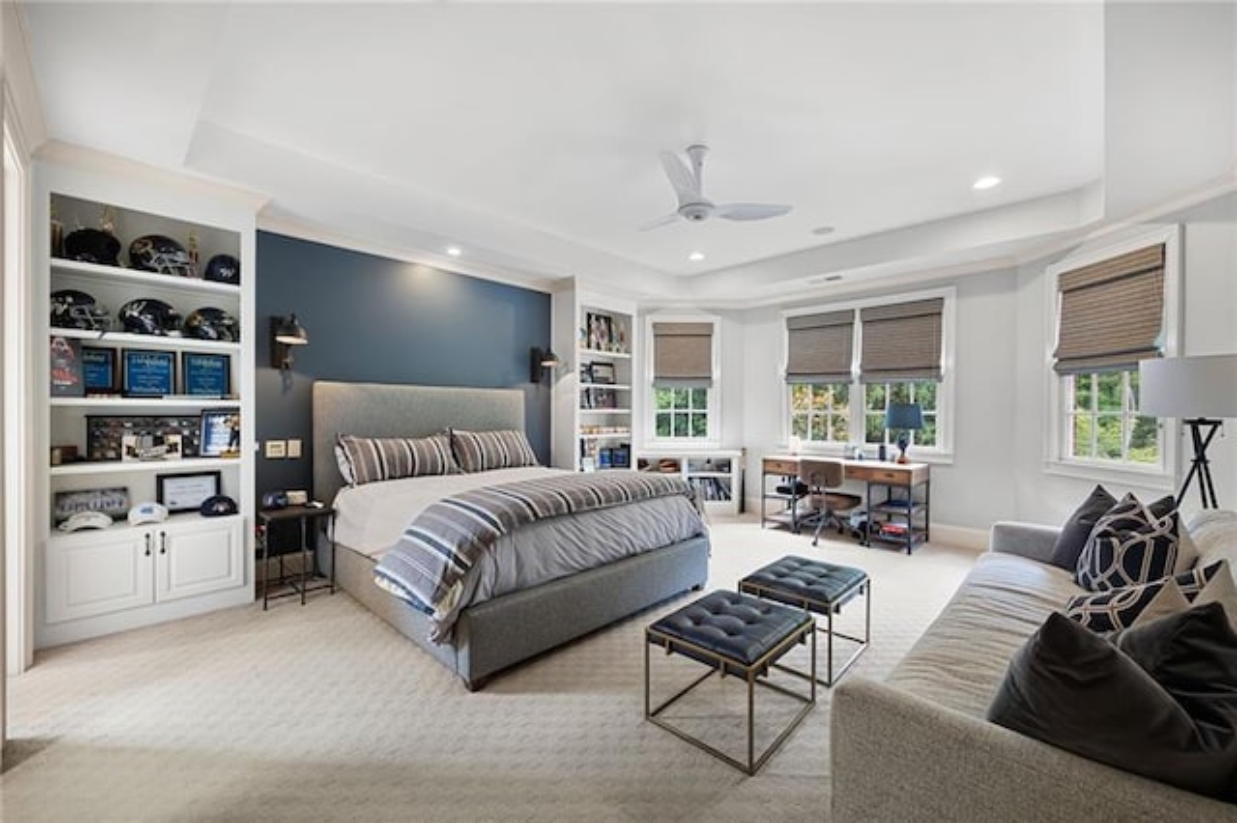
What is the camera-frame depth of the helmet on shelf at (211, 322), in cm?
335.8
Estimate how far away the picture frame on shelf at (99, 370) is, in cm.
306.1
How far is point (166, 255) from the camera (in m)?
3.197
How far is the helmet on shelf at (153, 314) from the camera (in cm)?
315.2
